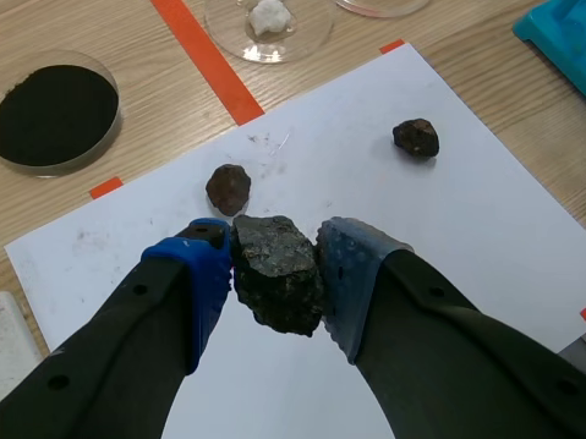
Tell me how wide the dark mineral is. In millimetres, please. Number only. 24
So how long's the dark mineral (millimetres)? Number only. 34
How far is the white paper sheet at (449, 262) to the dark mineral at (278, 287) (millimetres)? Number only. 179
